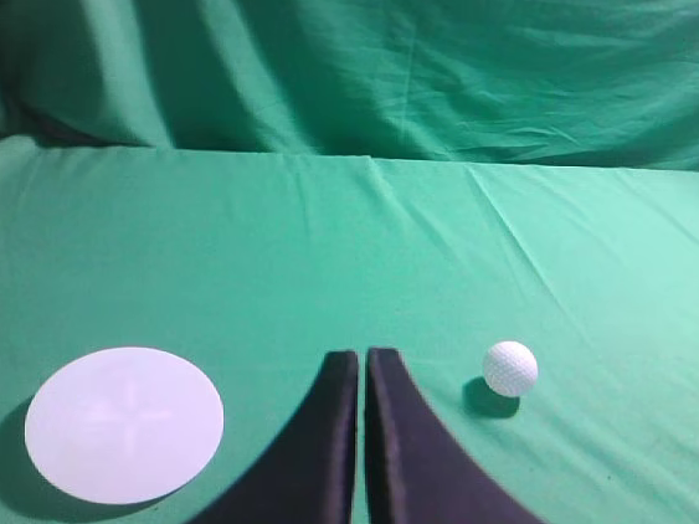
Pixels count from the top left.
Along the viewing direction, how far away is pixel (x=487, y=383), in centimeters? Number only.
45.7
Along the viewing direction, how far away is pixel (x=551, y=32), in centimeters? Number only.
74.9
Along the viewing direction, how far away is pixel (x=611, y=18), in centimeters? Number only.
74.7
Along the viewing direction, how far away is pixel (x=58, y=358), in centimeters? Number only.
44.1
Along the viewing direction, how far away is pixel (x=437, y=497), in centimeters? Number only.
7.2
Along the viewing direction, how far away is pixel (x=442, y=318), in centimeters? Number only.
52.8
